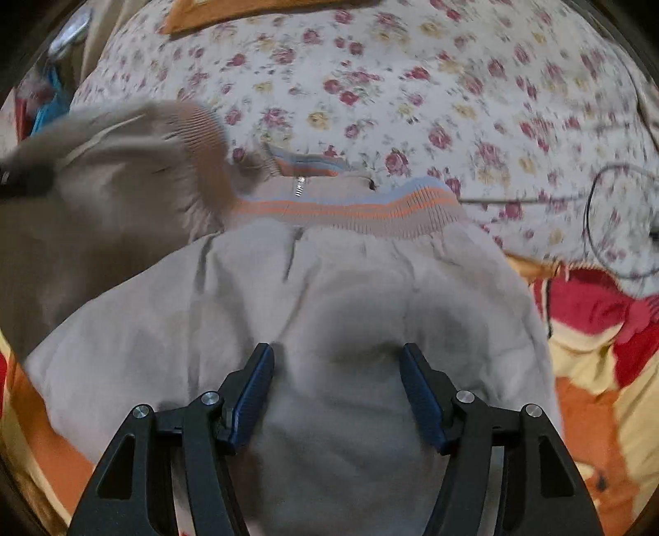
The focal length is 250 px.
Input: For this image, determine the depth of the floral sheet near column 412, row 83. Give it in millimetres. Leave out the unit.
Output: 236
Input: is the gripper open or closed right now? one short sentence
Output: The gripper is open.
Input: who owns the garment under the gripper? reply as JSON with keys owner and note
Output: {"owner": null, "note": "can't tell who owns it from the photo"}
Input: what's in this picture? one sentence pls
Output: A two-fingered black gripper is over a light grey garment with a striped ribbed band, lying among floral and colourful patterned fabrics.
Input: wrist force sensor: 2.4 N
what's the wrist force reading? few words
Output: 2.4 N
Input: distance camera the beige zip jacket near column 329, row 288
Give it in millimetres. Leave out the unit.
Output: 133
